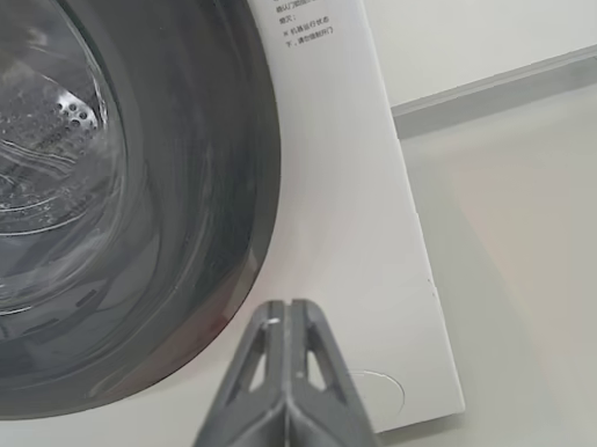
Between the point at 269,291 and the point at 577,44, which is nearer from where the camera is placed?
the point at 269,291

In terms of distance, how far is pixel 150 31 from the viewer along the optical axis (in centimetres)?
35.4

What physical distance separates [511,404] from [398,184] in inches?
13.11

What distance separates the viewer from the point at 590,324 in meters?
0.664

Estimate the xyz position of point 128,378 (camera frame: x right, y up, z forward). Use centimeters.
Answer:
(-14.7, -13.3, 47.7)

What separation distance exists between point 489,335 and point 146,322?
1.478 ft

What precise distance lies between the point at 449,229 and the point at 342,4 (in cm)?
60.1

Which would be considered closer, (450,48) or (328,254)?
(328,254)

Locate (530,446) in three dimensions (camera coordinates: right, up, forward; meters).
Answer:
(0.244, -0.233, 0.565)

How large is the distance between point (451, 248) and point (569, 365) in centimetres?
28.3

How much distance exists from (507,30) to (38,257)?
86.9 cm

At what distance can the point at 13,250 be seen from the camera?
0.462 metres

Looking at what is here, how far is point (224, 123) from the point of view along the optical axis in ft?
1.243

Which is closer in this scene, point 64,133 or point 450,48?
point 64,133

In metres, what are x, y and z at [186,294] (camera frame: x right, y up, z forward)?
(-0.088, -0.056, 0.441)

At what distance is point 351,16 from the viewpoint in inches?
14.81

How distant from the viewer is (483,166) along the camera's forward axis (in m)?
1.027

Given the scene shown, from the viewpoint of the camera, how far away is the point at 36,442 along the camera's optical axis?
0.563 m

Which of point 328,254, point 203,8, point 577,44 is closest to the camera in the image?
point 203,8

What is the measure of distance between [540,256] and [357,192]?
46.3 cm

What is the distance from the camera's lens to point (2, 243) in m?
0.464

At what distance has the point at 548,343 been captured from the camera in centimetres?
66.6

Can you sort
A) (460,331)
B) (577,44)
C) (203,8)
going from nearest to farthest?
(203,8) → (460,331) → (577,44)
